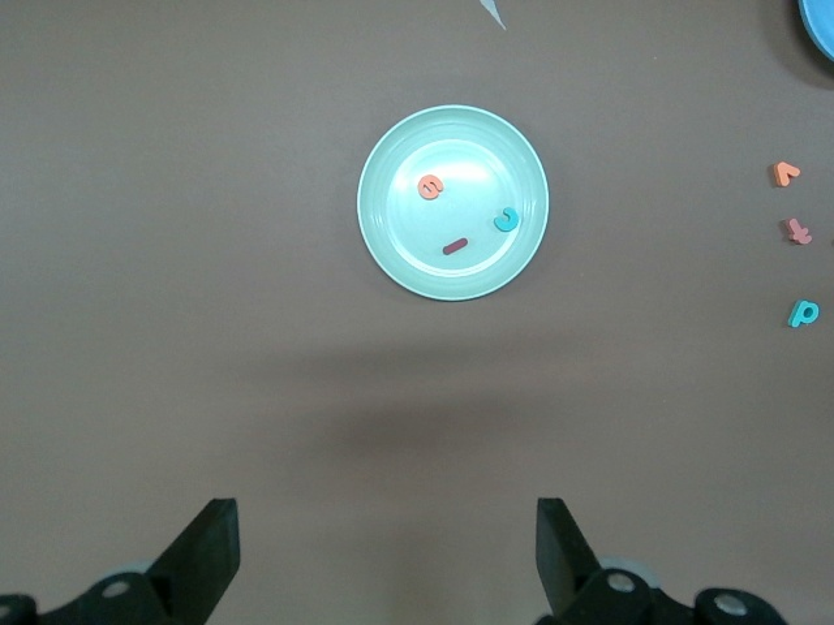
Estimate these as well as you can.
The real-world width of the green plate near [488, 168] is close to 197 mm.
